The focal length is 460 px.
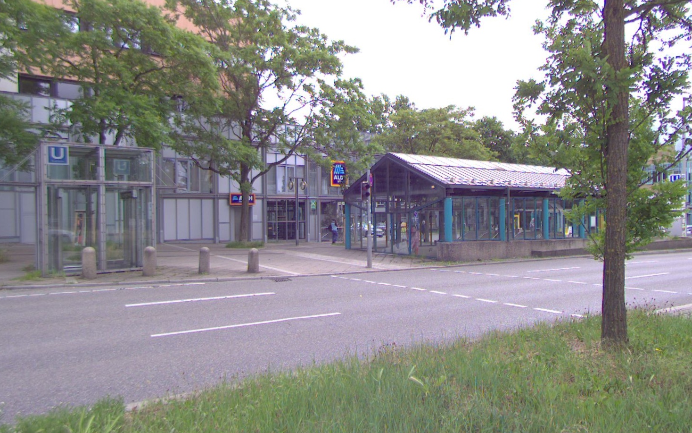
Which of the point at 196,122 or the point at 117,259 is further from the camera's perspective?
the point at 196,122

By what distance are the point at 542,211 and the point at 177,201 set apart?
20.8 meters

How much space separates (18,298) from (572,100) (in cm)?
1071

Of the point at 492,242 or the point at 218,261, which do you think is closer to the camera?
the point at 218,261

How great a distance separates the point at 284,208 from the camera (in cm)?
3252

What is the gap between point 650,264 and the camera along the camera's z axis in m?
15.7

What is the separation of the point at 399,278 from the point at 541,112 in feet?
25.4

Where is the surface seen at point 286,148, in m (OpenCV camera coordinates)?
(-3.36, -3.72, 26.51)

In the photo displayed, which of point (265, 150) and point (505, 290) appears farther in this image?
point (265, 150)

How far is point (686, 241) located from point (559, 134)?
30945 mm

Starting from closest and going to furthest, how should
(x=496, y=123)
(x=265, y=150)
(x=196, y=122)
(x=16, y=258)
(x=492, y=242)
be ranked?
(x=16, y=258) → (x=492, y=242) → (x=196, y=122) → (x=265, y=150) → (x=496, y=123)

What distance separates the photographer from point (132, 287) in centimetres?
1107

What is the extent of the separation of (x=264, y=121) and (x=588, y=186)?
23.3m

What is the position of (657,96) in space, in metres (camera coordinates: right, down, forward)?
(2.90, -1.07, 4.24)

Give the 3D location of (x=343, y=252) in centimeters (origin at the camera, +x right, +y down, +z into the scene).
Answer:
(-10, 153, 2030)

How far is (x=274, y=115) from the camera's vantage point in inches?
932

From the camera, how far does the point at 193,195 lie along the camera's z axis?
28957mm

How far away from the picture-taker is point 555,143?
5340 mm

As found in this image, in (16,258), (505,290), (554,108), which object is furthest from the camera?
(16,258)

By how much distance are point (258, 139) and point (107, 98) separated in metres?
10.8

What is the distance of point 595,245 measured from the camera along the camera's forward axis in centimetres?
445

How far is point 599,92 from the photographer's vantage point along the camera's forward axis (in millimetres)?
4046

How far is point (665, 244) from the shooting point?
2746cm
